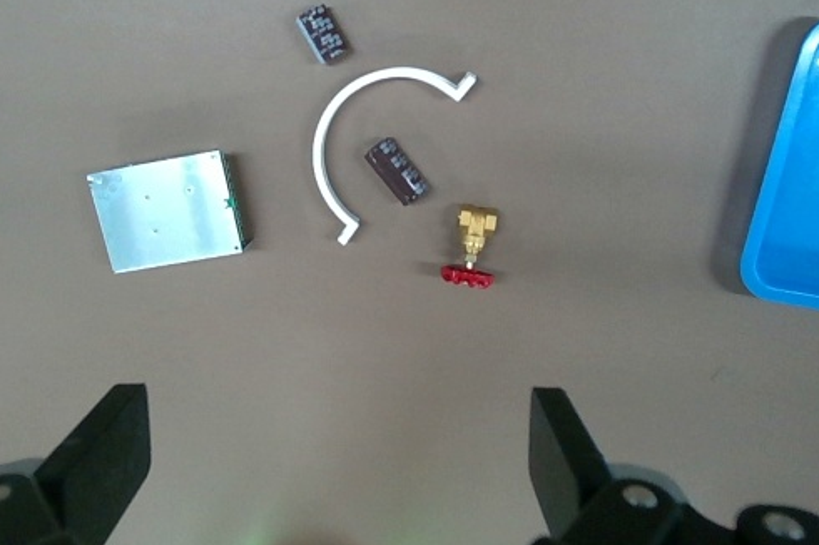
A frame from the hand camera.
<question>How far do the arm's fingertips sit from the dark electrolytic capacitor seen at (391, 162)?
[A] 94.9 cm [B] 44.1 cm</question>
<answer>B</answer>
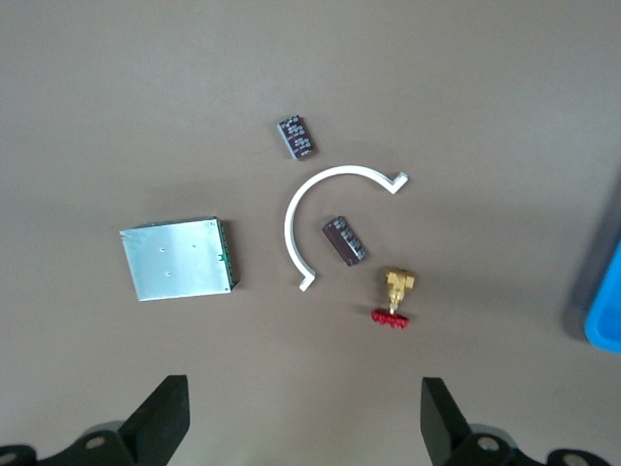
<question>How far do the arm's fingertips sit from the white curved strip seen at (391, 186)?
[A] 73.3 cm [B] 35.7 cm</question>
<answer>B</answer>
